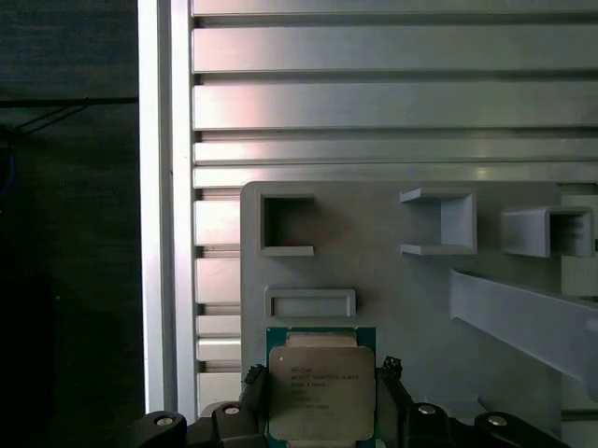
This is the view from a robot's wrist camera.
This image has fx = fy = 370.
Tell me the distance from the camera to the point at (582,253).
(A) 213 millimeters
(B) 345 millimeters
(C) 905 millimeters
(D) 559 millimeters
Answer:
(A) 213 millimeters
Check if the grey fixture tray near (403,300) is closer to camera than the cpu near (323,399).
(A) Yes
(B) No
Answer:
(B) No
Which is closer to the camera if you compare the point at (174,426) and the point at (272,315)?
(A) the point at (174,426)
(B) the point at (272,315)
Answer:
(A) the point at (174,426)
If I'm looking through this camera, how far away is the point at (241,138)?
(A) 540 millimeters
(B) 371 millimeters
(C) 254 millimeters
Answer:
(C) 254 millimeters
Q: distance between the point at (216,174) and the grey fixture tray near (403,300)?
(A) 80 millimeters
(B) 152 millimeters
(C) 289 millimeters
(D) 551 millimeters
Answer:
(B) 152 millimeters
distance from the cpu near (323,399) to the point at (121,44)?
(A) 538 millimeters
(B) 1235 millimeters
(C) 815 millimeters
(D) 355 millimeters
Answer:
(B) 1235 millimeters
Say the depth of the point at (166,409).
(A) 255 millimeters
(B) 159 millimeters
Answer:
(A) 255 millimeters
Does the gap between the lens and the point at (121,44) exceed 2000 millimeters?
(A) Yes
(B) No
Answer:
(B) No
